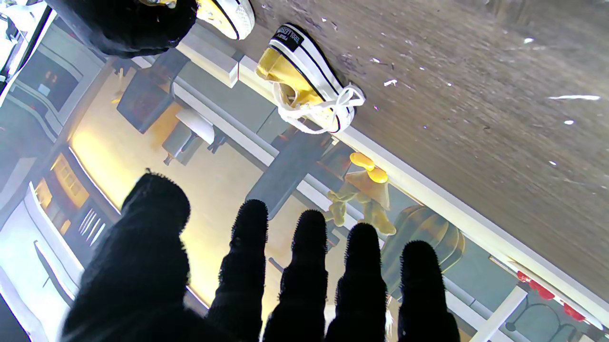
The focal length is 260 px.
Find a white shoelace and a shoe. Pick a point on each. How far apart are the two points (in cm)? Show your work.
White shoelace: pixel (290, 113), depth ≈ 36.8 cm
Shoe: pixel (311, 95), depth ≈ 35.4 cm
Difference in the image plane ≈ 3.5 cm
Depth difference = 36.8 − 35.4 = 1.4 cm
Distance = √(difference in the image plane² + depth difference²) = √(3.5² + 1.4²) = 3.8 cm
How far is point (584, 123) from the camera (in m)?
0.145
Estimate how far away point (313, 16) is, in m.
0.258
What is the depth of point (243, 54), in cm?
65.1
